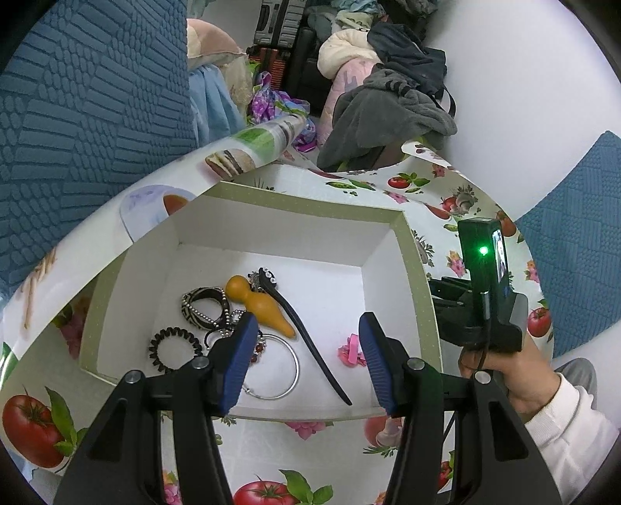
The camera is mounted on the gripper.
Report the point-to-point distance between pixel (347, 176) and pixel (172, 382). Use millimetres. Answer in a sentence.
A string stretched from pixel (347, 176) to pixel (172, 382) would measure 719 millimeters.
Report the depth value at the pink clip. Use millimetres. Answer in a sentence.
Relative to the camera, the pink clip sits at a depth of 233 millimeters.
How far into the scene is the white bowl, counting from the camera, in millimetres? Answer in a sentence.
I don't see the white bowl anywhere in the frame.
